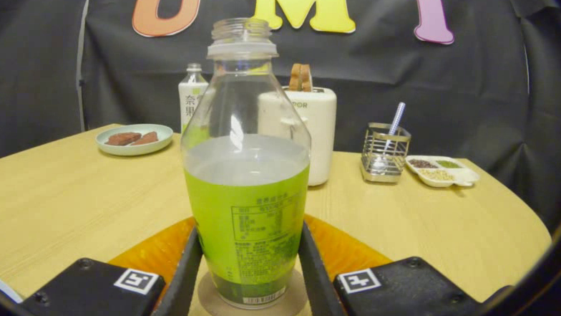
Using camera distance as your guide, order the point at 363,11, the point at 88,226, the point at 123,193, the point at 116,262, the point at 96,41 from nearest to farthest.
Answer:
the point at 116,262, the point at 88,226, the point at 123,193, the point at 363,11, the point at 96,41

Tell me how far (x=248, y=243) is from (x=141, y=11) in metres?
0.926

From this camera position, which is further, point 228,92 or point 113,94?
point 113,94

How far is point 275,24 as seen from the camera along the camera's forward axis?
0.556 metres

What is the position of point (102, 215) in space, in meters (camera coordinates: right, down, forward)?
(-0.248, 0.108, 0.249)

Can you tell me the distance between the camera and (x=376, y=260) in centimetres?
9.4

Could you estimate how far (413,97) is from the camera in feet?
1.876

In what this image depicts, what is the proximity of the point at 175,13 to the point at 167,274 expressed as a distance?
2.701ft

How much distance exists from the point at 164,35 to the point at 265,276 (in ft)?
2.653

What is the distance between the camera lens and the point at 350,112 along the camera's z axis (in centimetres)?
62.1

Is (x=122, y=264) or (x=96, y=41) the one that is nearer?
(x=122, y=264)

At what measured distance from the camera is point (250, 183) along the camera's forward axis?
9.3cm

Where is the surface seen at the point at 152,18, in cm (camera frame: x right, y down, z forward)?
(-44.2, -54.6, 56.7)

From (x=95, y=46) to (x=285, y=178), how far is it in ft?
3.455

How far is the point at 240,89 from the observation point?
3.76 inches

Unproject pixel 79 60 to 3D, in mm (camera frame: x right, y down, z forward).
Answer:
(-880, -458, 628)

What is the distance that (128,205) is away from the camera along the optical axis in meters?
0.289

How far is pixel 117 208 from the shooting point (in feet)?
0.898

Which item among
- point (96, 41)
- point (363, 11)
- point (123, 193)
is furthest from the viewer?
point (96, 41)

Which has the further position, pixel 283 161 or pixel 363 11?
pixel 363 11

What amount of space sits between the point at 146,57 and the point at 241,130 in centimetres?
78.0

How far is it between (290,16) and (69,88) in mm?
970

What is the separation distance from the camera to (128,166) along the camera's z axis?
1.343 ft
